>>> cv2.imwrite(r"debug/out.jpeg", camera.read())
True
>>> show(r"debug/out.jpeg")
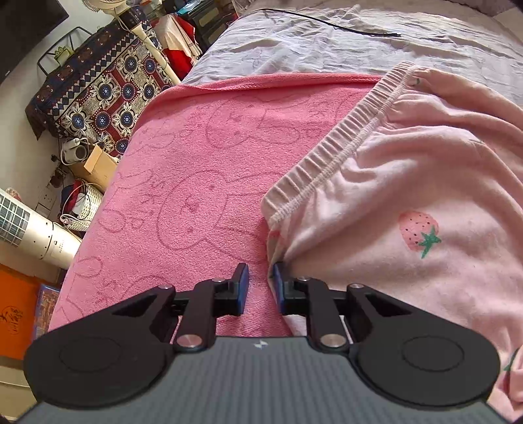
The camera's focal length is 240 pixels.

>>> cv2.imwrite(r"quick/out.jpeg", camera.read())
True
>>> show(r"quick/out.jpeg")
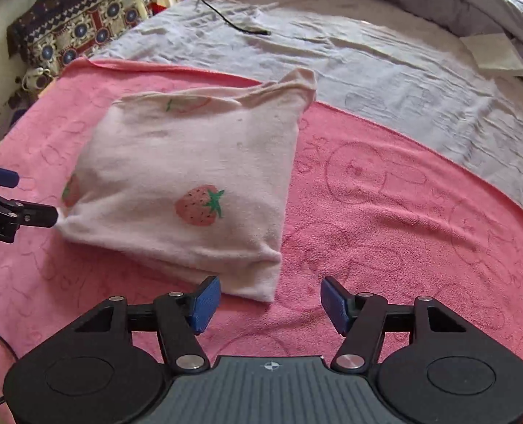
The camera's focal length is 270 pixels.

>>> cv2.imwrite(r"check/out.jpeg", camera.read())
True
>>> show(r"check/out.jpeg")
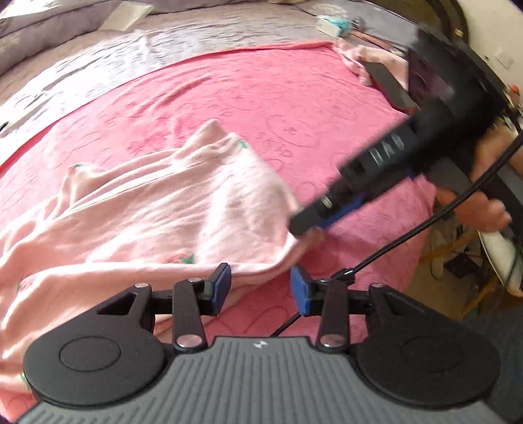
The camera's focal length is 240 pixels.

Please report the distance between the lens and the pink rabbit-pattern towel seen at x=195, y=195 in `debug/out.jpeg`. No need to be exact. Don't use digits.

twenty centimetres

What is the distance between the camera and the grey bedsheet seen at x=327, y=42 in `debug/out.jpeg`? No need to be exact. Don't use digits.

twenty-eight centimetres

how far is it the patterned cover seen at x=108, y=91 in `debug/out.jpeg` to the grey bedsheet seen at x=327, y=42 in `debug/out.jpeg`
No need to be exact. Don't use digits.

one hundred four centimetres

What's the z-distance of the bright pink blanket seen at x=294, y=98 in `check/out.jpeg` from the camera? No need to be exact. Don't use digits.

thirty-seven centimetres

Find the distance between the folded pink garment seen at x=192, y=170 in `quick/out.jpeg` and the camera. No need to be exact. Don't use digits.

nineteen centimetres

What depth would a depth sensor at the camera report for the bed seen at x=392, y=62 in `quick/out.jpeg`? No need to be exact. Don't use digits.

thirty-four centimetres

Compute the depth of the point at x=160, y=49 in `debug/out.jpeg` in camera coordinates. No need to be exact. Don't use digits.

one hundred four centimetres

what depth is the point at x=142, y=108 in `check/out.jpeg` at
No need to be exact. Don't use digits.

twenty-nine centimetres

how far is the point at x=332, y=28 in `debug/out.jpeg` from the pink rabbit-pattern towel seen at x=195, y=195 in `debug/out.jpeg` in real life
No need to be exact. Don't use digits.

thirty-five centimetres

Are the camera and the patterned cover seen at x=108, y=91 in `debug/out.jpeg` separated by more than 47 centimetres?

yes

